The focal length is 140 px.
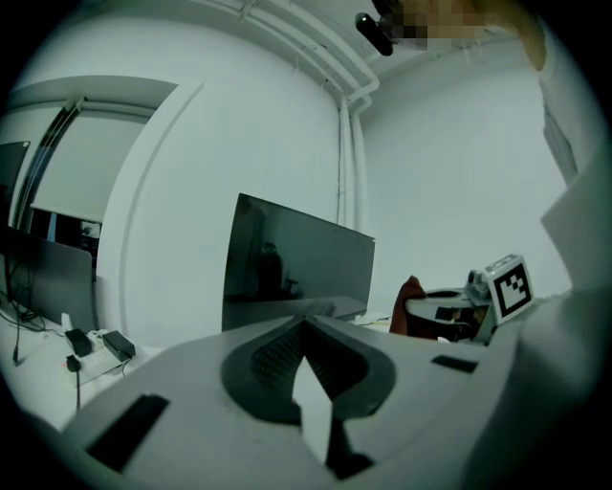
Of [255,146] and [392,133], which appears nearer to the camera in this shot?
[255,146]

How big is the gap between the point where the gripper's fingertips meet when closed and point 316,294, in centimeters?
36.7

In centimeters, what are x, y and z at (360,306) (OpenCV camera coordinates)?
(25.0, 27.7, 60.2)

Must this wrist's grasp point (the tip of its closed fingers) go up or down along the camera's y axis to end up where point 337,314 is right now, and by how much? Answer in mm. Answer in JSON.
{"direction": "down", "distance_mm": 212}

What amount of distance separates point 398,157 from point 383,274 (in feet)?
3.359

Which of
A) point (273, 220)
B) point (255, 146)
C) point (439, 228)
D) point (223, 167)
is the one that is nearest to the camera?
point (273, 220)

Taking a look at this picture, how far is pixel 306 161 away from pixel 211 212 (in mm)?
608

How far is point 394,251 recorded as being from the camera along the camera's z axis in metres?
0.975

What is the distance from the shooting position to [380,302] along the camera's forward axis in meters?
0.978

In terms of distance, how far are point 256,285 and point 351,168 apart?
38.33 inches

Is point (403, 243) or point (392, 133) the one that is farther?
point (392, 133)

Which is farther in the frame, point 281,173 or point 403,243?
point 403,243

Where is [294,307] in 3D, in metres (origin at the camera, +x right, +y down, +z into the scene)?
(-0.032, 0.186, 0.410)

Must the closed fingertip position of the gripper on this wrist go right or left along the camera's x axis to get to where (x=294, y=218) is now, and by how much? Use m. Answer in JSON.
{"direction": "left", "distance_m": 0.039}

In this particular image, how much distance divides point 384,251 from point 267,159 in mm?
1007

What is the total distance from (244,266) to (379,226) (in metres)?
1.096

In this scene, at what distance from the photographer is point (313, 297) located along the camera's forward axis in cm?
45.1

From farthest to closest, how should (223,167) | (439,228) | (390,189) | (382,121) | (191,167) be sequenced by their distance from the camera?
(382,121) > (390,189) > (439,228) > (223,167) > (191,167)

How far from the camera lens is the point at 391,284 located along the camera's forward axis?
0.944 m

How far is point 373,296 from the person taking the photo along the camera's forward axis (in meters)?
1.029

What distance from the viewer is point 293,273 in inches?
16.06

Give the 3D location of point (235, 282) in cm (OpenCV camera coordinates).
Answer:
(-16.4, 8.9, 31.9)

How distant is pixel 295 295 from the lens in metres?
0.412

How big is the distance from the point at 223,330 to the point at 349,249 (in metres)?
0.489

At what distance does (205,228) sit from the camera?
0.462m

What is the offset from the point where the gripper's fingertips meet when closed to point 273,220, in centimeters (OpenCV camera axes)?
(-8.9, -11.9, 26.4)

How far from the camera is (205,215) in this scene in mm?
463
